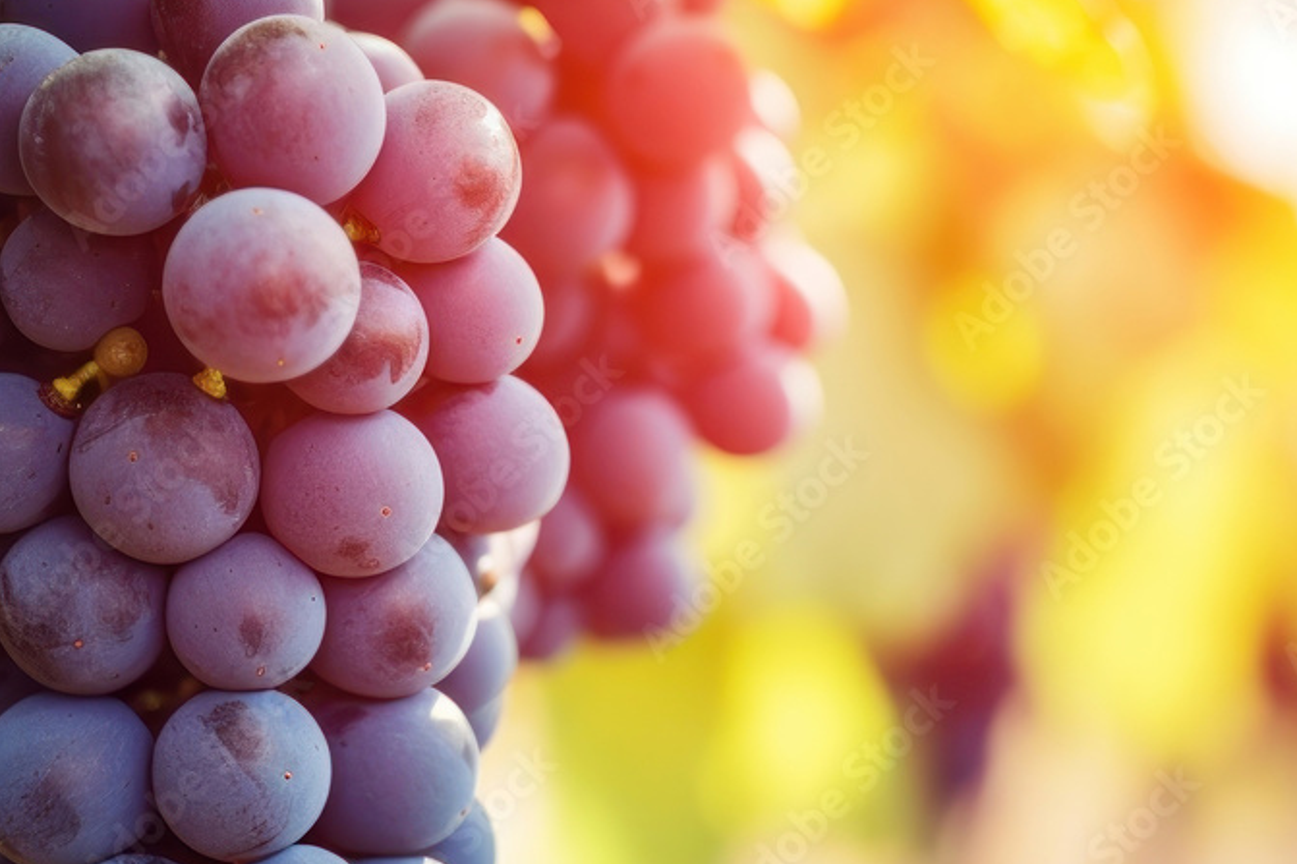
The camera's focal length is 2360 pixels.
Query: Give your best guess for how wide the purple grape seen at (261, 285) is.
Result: 18 millimetres.
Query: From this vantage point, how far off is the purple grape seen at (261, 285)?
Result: 217 millimetres.
